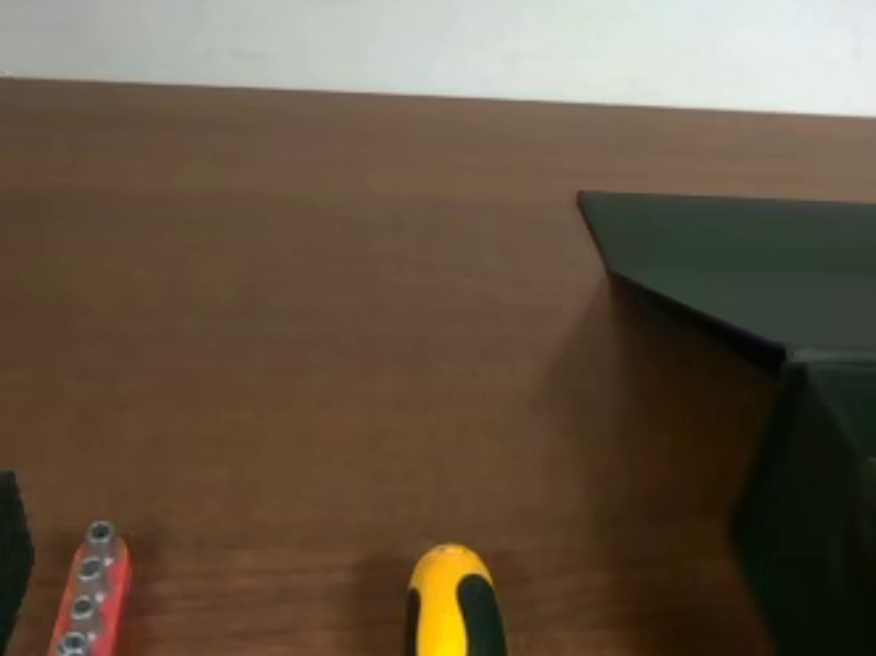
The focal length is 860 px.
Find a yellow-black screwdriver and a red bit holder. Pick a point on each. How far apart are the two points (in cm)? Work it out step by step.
Yellow-black screwdriver: at (451, 617), depth ≈ 23.9 cm
Red bit holder: at (86, 609), depth ≈ 24.6 cm
Gap in the image plane ≈ 10.5 cm
Depth gap = 24.6 - 23.9 = 0.7 cm
Total distance = √(gap in the image plane² + depth gap²) = √(10.5² + 0.7²) = 10.5 cm
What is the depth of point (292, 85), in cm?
62.5
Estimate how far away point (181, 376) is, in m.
0.357
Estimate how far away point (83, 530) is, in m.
0.288
